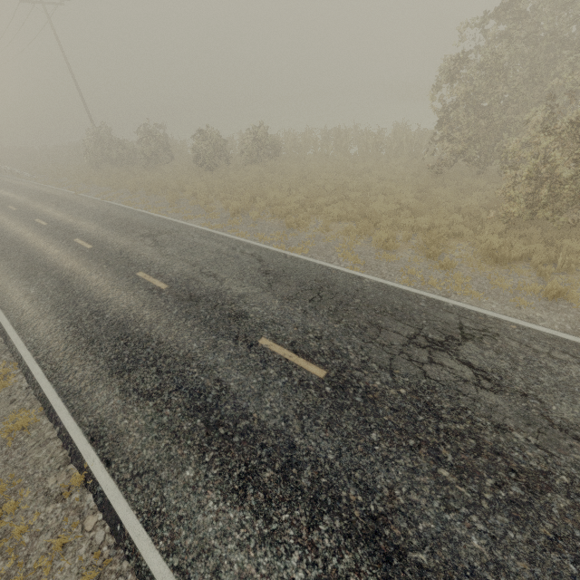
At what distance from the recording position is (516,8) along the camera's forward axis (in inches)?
426

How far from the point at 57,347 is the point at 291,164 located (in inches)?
673

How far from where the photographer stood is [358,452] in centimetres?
450

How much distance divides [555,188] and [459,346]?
5.92 m

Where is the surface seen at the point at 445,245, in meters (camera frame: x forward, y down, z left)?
(9.60, -1.49, -5.15)

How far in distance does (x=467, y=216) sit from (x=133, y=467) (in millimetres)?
12203

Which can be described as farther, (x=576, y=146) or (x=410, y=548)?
(x=576, y=146)

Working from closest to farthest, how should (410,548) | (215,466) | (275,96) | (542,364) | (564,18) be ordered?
(410,548) < (215,466) < (542,364) < (564,18) < (275,96)

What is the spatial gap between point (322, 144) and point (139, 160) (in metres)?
17.2

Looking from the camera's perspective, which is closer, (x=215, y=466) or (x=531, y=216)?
(x=215, y=466)

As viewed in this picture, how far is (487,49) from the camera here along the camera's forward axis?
35.4 feet

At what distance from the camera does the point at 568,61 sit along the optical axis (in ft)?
35.0

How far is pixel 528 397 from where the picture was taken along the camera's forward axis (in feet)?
16.1

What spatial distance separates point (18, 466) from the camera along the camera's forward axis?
527cm

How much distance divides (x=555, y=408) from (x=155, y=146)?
28.0 m

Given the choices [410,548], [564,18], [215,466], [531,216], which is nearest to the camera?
[410,548]

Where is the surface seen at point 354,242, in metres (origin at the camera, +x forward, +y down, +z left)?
(10.28, -1.69, -2.30)

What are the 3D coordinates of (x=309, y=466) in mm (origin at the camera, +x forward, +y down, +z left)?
(4445, 2702, -299)

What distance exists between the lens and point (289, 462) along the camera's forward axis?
4.52 m

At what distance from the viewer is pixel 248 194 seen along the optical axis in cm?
1474

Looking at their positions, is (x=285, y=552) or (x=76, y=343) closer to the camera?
(x=285, y=552)
